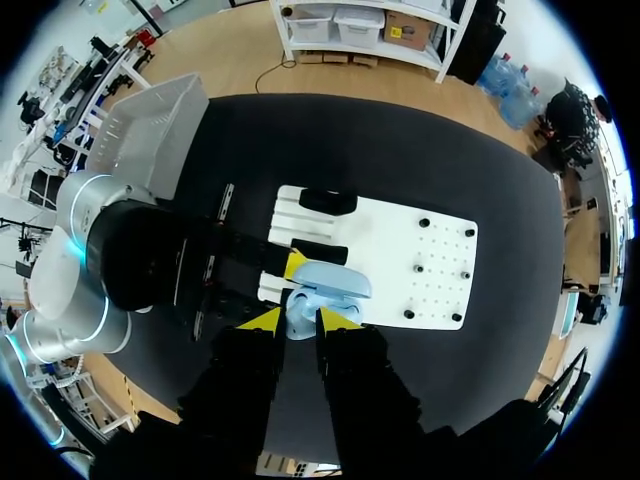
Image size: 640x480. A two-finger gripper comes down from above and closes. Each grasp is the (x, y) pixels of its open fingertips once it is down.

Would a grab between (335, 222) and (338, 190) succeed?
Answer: Yes

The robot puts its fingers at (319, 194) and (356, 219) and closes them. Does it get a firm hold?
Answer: No

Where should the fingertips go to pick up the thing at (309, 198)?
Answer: [[323, 223], [331, 187]]

